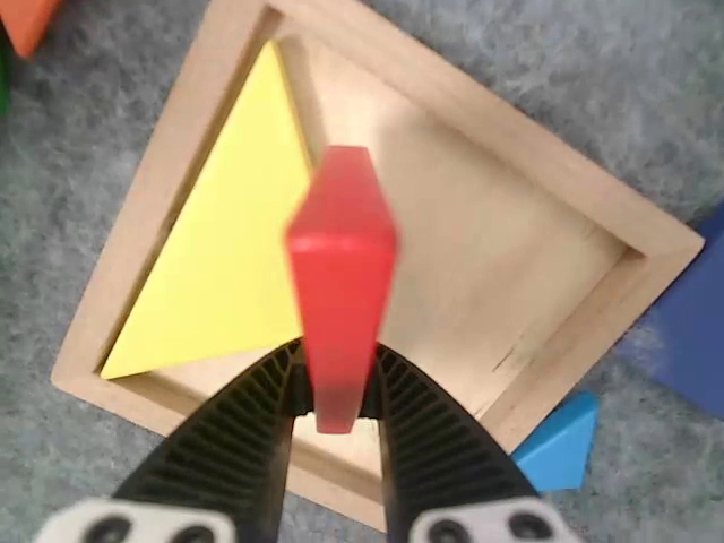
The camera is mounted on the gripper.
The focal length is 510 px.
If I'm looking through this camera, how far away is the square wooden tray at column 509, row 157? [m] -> 0.122 metres
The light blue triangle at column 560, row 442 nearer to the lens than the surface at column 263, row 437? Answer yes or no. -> No
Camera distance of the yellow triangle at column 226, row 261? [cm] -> 13.4 centimetres
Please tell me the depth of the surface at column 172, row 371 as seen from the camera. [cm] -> 15.2 centimetres
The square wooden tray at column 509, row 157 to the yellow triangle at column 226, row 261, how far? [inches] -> 3.0 inches
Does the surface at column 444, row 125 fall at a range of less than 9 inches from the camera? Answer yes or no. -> Yes
